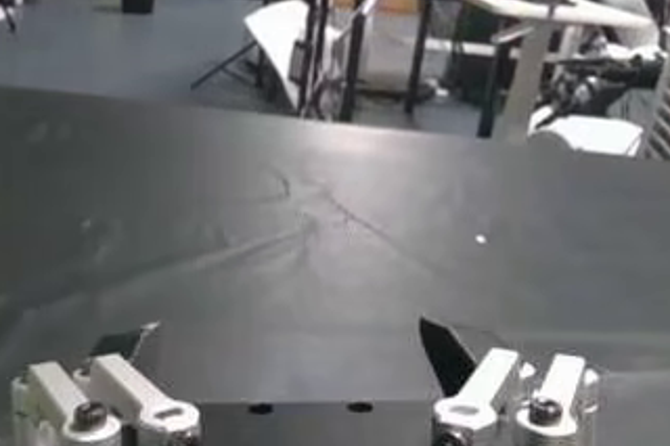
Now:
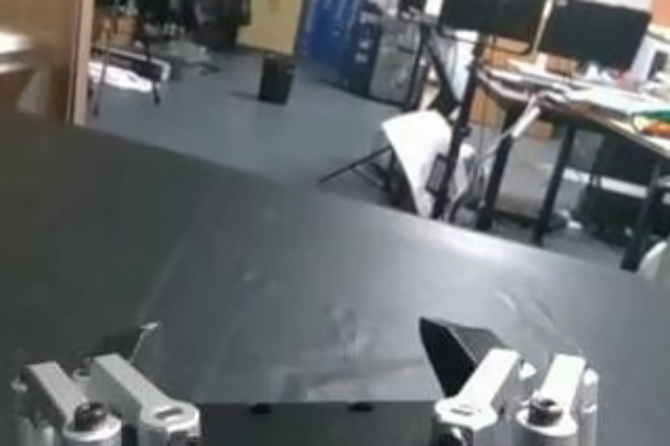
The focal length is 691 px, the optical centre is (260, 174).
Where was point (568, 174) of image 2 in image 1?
[430, 44]
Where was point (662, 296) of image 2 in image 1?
[445, 150]
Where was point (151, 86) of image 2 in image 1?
[4, 13]
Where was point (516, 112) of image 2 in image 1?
out of view
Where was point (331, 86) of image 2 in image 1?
out of view
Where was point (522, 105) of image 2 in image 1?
out of view
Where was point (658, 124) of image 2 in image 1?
out of view
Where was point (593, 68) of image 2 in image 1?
out of view
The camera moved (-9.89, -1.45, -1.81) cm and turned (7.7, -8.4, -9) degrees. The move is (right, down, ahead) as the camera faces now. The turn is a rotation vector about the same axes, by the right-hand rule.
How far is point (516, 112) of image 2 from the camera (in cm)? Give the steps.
Same point in image 1: out of view, so can't triangulate
Estimated depth ≈ 223.3 cm
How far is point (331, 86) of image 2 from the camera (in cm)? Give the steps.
Same point in image 1: out of view, so can't triangulate
Estimated depth ≈ 680.7 cm
